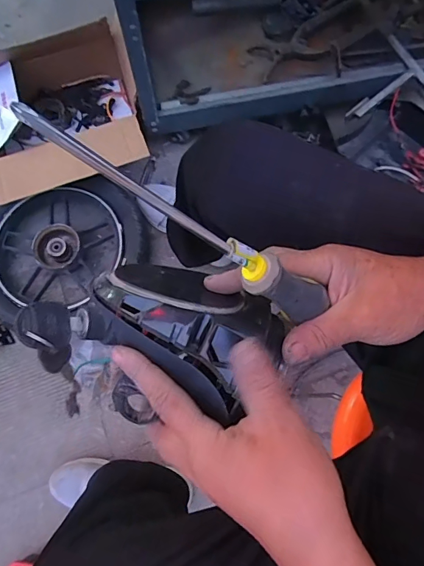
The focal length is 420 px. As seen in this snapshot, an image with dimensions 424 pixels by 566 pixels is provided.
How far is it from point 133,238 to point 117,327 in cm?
61.7

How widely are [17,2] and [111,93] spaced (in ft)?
1.467

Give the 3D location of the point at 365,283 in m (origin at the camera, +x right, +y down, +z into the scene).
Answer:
(0.101, 0.000, 0.281)

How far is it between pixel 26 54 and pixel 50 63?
0.058m

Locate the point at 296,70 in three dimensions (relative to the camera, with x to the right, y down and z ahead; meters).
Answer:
(0.187, -0.469, 0.954)

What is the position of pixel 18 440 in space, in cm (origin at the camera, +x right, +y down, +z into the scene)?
(-38.5, 31.3, 81.3)

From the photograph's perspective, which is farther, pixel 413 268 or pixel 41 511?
pixel 41 511

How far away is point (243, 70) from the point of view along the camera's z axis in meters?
0.970

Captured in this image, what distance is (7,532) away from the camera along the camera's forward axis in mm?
778

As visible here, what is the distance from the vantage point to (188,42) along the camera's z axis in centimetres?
98.8

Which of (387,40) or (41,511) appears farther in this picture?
(387,40)

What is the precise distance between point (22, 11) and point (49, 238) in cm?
70.4

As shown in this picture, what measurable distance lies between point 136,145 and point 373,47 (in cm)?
54.5

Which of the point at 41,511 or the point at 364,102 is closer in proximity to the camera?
the point at 41,511

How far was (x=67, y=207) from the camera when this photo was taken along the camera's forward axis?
3.104 feet

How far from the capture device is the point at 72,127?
38.96 inches

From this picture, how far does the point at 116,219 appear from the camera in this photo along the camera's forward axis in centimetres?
87.8

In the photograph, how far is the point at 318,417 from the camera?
0.825m

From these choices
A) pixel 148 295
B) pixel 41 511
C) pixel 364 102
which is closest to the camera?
pixel 148 295

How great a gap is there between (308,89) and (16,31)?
818 mm

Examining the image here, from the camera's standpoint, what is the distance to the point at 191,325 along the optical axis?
27.5cm

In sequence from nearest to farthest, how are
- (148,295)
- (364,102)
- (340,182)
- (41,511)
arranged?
(148,295) < (340,182) < (41,511) < (364,102)

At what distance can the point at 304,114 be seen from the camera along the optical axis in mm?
933
